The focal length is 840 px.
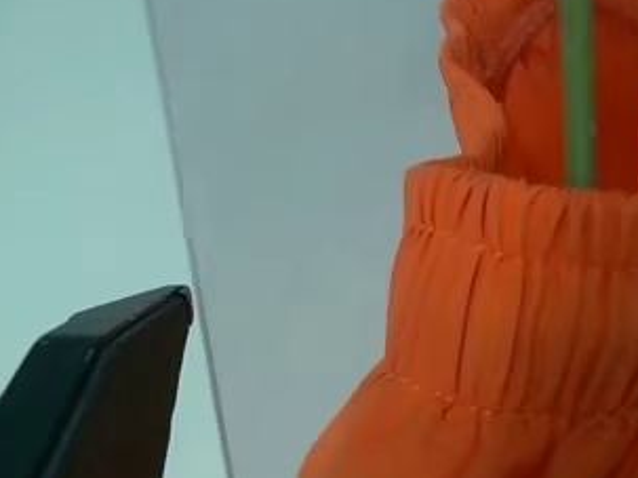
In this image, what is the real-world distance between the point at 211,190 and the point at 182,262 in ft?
0.126

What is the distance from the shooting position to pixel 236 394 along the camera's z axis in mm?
358

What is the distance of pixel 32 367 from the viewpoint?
0.077 metres

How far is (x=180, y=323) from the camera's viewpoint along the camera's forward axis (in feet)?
0.337

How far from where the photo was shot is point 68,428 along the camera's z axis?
0.227ft

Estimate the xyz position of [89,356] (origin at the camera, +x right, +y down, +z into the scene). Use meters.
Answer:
(-0.021, 0.011, 0.076)

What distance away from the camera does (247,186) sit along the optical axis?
40.3cm

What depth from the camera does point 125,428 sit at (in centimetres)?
8.0

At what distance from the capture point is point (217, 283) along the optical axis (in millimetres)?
390

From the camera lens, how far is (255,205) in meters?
0.394

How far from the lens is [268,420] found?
0.344 metres

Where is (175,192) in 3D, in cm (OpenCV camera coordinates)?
(-7.2, -2.3, 43.0)

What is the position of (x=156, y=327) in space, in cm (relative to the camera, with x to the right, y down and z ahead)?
(-1.8, 1.0, 9.2)
